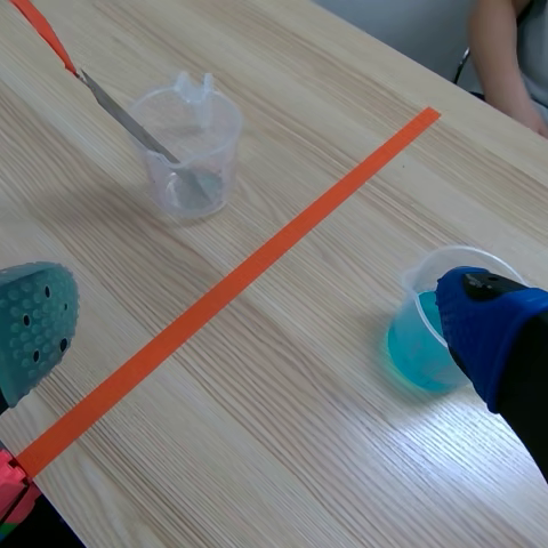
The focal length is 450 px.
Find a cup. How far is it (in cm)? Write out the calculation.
Location: (194, 120)
Opposite edges: (174, 84), (215, 210)
Span in the image = √((215 - 174)² + (210 - 84)²) = 133 px
True span ≈ 11.6 cm
Distance = focal length × true span / span in the image = 450 × 11.6 / 133 = 39.2 cm
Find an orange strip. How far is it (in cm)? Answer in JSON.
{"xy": [115, 387], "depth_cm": 33.9}
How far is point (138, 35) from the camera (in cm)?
55.8
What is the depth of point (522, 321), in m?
0.084
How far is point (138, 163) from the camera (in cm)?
45.3
